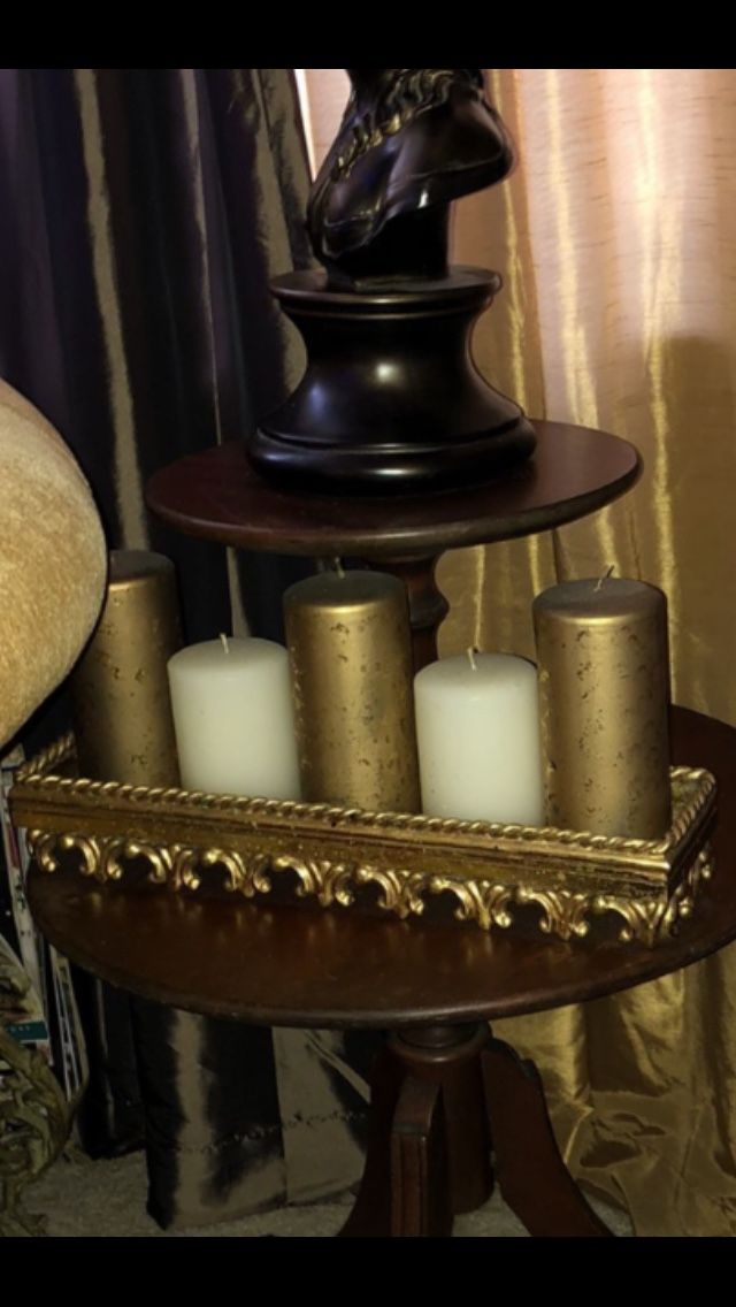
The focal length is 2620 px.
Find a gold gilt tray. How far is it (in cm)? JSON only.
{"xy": [372, 851], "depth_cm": 162.8}
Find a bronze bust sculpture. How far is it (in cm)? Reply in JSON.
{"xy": [395, 299], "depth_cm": 161.1}
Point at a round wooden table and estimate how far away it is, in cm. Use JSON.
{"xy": [383, 952], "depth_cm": 159.7}
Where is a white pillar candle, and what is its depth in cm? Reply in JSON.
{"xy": [480, 739], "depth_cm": 162.6}
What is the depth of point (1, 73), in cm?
190.8
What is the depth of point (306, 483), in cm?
166.8
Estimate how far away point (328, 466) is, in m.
1.65
